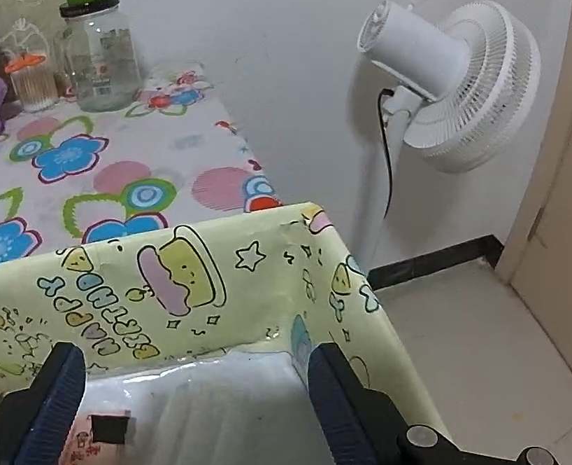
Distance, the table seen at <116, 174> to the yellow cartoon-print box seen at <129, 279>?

About 23.4 cm apart.

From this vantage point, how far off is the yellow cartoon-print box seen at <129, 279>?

It's about 17.0 cm away.

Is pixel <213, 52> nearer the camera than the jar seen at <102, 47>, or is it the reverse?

The jar seen at <102, 47> is nearer the lens.

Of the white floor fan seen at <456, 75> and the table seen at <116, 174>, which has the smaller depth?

The closer one is the table.

